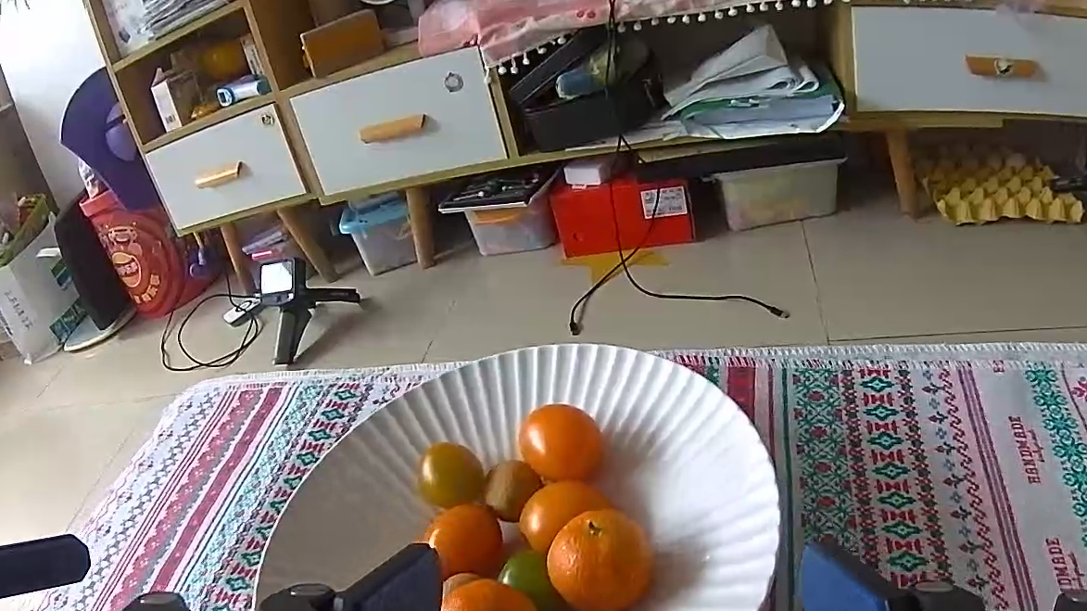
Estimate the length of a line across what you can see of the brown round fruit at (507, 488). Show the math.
Physical span: about 2.3 cm
Endpoints: (493, 510), (525, 463)
Span in pixels = sqrt((525 - 493)^2 + (510 - 463)^2) = 57 px
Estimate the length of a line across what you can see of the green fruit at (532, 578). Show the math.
Physical span: about 2.7 cm
Endpoints: (510, 557), (562, 607)
Span in pixels = sqrt((562 - 510)^2 + (607 - 557)^2) = 72 px
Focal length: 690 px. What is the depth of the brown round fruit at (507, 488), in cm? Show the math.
Depth = focal length * physical span / span in pixels = 690 * 2.3 / 57 = 27.8 cm
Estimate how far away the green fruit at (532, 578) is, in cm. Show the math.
Depth = focal length * physical span / span in pixels = 690 * 2.7 / 72 = 25.9 cm
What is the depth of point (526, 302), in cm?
108.3
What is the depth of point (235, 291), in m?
1.31
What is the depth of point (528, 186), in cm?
110.1
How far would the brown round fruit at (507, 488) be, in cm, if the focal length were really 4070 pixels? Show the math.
Depth = focal length * physical span / span in pixels = 4070 * 2.3 / 57 = 164.2 cm
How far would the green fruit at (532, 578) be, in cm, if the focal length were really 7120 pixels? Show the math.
Depth = focal length * physical span / span in pixels = 7120 * 2.7 / 72 = 267.0 cm
